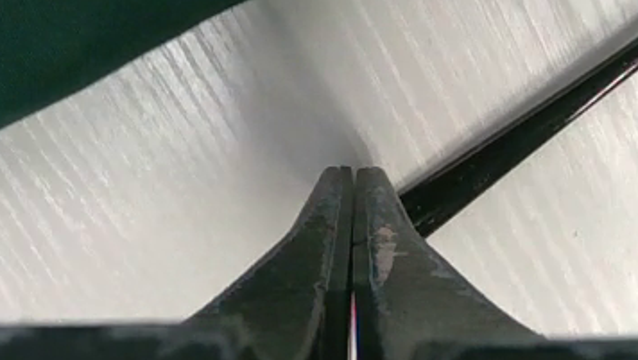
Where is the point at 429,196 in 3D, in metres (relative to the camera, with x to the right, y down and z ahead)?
(0.022, 0.003, 0.153)

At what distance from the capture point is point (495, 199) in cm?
15.3

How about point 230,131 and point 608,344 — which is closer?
point 608,344

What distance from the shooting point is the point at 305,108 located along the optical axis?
14.6 cm

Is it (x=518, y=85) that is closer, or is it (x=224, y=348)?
(x=224, y=348)

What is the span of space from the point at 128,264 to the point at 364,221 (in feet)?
0.219

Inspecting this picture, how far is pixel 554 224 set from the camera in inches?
6.10

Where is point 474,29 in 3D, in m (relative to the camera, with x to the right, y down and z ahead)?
(0.028, -0.028, 0.138)

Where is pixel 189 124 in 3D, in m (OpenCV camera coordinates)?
(-0.024, -0.011, 0.148)

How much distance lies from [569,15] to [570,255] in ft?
0.164

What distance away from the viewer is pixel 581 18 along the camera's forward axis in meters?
0.137

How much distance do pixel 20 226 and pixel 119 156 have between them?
0.026 m

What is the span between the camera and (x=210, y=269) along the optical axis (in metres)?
0.161

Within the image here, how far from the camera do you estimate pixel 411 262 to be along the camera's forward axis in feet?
0.315

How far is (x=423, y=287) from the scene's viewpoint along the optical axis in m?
0.088

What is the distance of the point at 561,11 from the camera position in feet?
0.447

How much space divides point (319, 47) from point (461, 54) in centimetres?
2.6

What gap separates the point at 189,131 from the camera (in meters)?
0.149

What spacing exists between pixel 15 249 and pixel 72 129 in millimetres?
29
